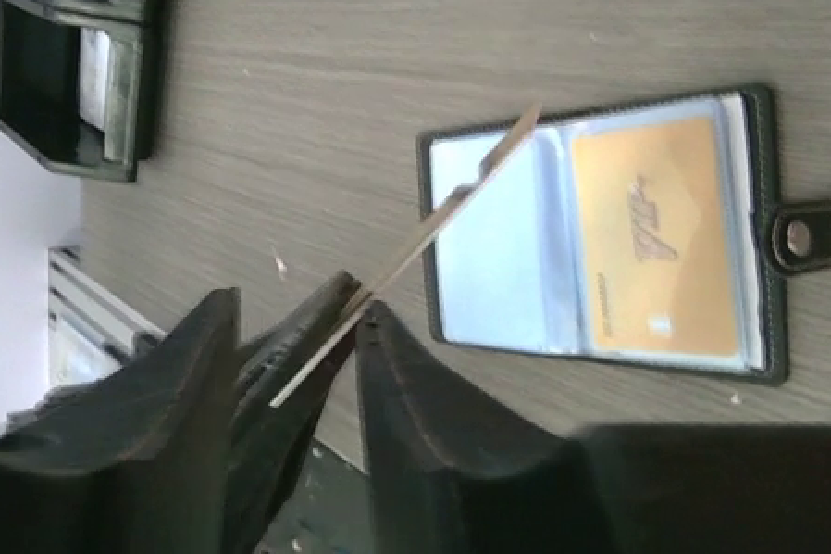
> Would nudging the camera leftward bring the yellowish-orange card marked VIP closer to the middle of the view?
No.
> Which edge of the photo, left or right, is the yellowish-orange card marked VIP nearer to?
Right.
